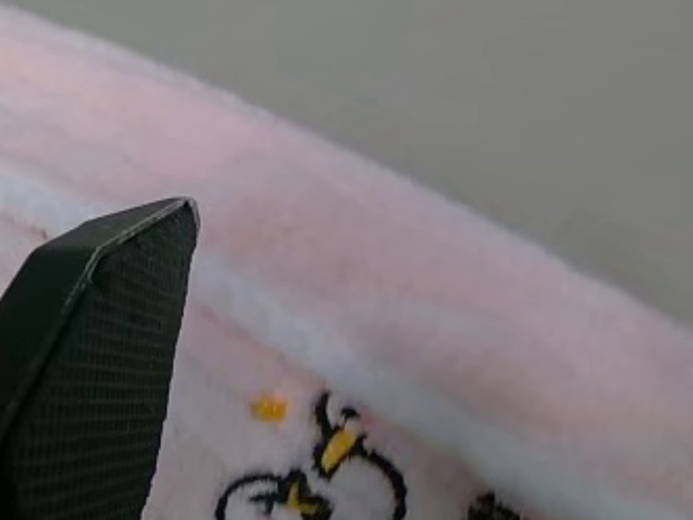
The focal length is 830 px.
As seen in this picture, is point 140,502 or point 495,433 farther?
point 495,433

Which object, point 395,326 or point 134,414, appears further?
point 395,326

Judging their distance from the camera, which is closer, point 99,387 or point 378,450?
point 99,387

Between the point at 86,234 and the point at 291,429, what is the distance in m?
0.078

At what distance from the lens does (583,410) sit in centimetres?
14.6

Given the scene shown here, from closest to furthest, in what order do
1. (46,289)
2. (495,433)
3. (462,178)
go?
1. (46,289)
2. (495,433)
3. (462,178)

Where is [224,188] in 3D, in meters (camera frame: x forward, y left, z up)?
(0.188, 0.027, 0.016)

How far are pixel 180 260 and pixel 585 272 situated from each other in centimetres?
10.8

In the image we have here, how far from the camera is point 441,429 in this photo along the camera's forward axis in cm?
14.8

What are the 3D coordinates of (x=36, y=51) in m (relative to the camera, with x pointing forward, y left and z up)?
(0.232, 0.087, 0.059)

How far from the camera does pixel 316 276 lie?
0.169m

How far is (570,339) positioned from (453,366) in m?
0.023

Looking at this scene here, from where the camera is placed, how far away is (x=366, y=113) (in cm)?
22.5

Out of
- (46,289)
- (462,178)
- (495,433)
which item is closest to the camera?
(46,289)

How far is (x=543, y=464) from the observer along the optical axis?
141 mm

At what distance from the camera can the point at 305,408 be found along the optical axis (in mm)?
156

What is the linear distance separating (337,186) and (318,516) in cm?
7.3

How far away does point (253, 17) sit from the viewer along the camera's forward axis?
262 millimetres

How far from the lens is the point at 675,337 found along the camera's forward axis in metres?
0.153

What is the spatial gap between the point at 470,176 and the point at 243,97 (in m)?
0.070

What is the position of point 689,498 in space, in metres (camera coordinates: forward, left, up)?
(0.134, -0.056, -0.039)

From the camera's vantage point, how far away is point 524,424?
0.146m
